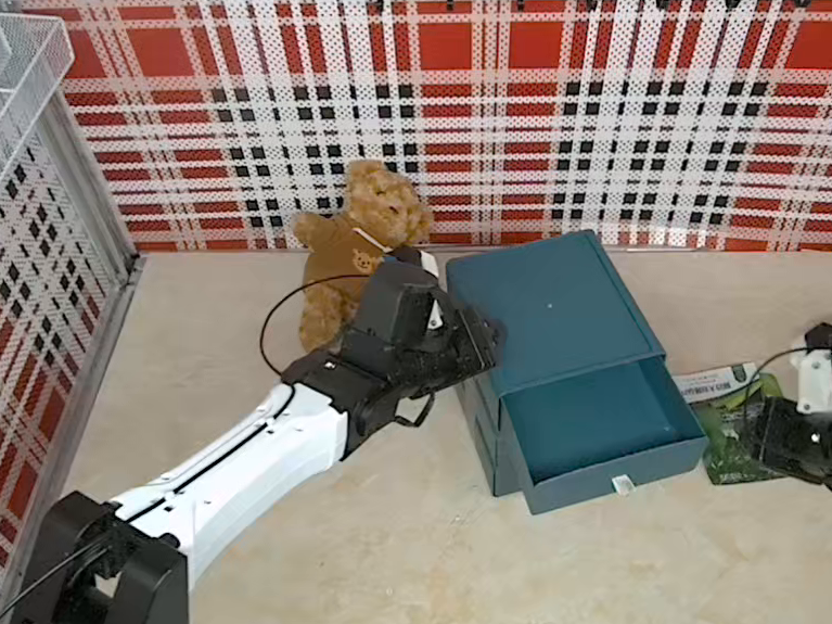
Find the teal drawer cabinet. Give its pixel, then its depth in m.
(581, 391), 0.811 m
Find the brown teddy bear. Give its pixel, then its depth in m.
(383, 211), 1.117 m
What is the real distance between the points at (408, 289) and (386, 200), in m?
0.501
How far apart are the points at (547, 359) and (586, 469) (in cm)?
13.0
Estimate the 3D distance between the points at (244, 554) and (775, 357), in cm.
62.7
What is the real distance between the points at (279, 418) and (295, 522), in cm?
42.4
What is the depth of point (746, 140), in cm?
113.7
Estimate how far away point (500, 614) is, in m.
0.879
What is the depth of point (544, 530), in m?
0.948
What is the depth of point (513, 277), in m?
0.914
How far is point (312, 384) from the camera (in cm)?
62.6
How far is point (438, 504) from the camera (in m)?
0.972
